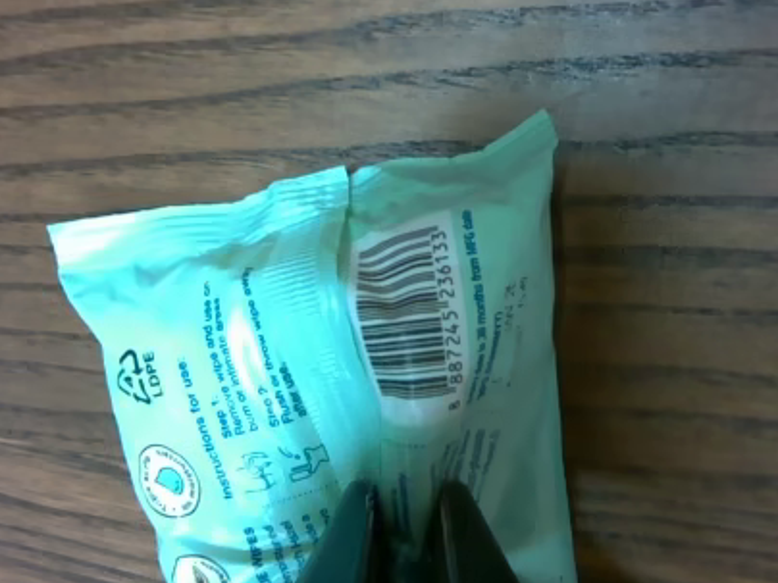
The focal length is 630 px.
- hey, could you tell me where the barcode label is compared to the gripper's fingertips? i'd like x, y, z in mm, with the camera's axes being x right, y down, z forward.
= (0, -38, -13)
